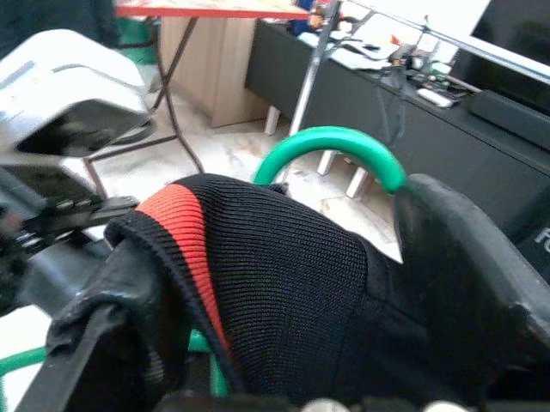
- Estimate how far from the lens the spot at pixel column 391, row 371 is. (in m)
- It's about 0.09 m away.
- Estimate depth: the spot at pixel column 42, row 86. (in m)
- 0.12 m from the camera.
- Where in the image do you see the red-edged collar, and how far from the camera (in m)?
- column 185, row 215, 0.07 m
